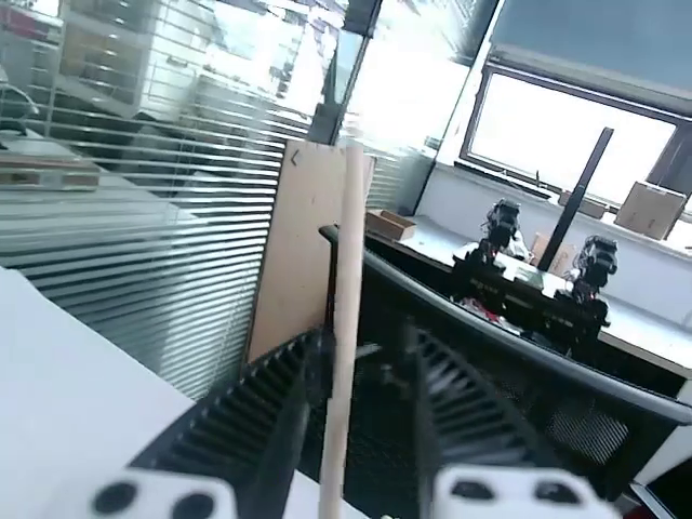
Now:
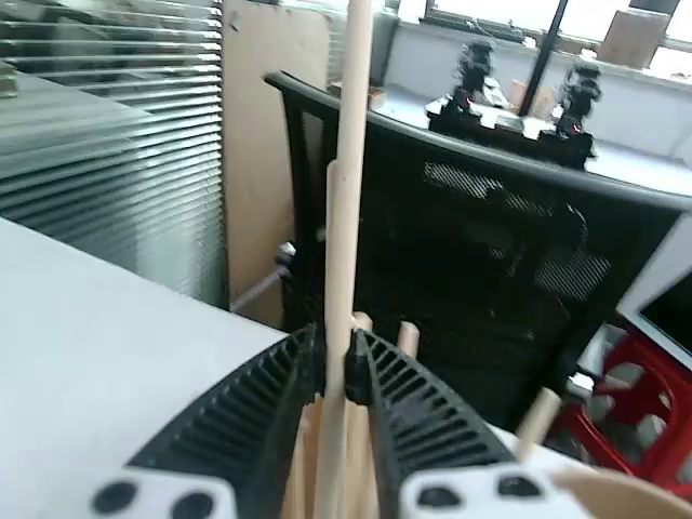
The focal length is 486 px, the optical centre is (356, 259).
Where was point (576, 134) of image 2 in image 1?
[591, 300]
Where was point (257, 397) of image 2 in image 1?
on the gripper
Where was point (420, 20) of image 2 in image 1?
[455, 163]
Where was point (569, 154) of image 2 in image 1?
[583, 317]
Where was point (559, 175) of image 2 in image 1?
[568, 364]
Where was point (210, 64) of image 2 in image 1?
[268, 189]
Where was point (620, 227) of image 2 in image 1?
[620, 420]
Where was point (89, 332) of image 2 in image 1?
[130, 442]
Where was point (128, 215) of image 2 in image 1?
[166, 310]
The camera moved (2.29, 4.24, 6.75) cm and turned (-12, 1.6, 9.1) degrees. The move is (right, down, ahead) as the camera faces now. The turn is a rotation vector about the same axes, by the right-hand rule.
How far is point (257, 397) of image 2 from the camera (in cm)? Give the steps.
In image 1: it moves with the camera, so can't triangulate
Depth ≈ 10.3 cm
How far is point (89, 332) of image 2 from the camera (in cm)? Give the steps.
In image 1: (130, 442)
Lens distortion: small
Without the rotation = (130, 442) rotated by (12, -1.6, -9.1) degrees = (150, 367)
Disparity in x = 150 − 89 = 61 px
Pixels from centre = 150 − 356 = -206 px
Depth = (focal length × move right − pixels from centre × move ahead) ÷ disparity = (486 × 2.29 − (-206) × 6.75) ÷ 61 = (1112.94 − (-1390.5)) ÷ 61 = 2503.44 ÷ 61 = 41.0 cm
